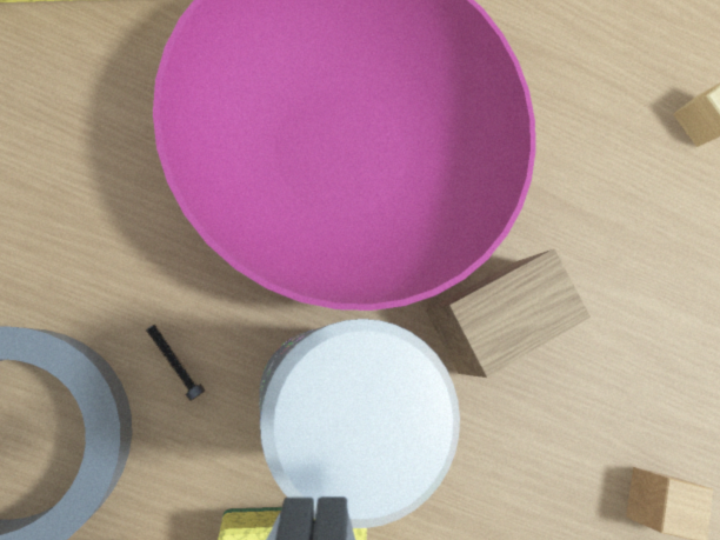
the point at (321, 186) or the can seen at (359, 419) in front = can seen at (359, 419)
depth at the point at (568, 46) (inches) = 13.7
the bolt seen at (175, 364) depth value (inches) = 10.6
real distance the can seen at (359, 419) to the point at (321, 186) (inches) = 6.4
